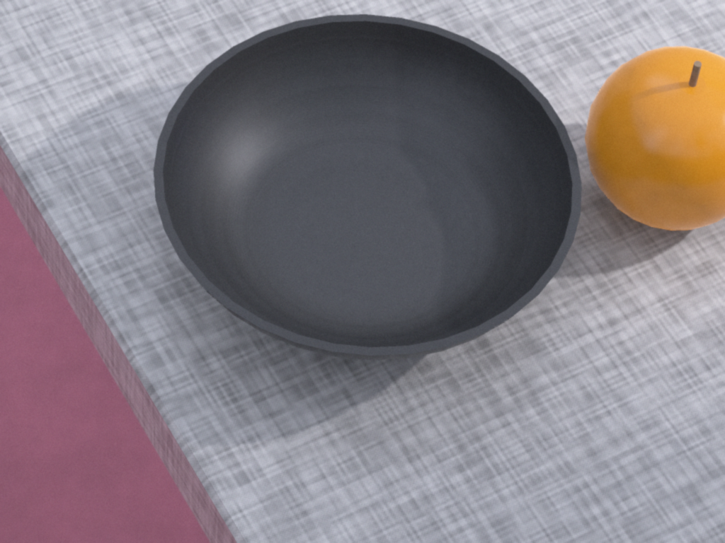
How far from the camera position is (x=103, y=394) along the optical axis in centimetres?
166.6

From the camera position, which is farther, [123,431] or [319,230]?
[123,431]

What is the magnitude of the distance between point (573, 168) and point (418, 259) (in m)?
0.06

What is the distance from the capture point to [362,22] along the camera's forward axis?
88.2 cm

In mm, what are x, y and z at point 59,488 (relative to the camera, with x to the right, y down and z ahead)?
(-186, 133, 1624)

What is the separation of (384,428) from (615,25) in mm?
189

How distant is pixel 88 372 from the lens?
1675 mm

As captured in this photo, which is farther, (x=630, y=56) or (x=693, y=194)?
(x=630, y=56)

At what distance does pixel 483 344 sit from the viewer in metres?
0.85

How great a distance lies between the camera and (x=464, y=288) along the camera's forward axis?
85.6 cm

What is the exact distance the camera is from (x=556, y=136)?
2.823ft

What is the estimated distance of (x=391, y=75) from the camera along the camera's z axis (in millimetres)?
889

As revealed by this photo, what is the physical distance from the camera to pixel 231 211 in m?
0.86

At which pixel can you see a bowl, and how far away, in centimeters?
(367, 186), 87.9 centimeters

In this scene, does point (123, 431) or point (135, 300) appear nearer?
point (135, 300)

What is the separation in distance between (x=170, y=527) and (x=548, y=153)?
795 millimetres

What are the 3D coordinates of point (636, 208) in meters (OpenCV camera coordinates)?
(0.089, -0.020, 0.857)

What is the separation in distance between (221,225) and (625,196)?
13.1 centimetres
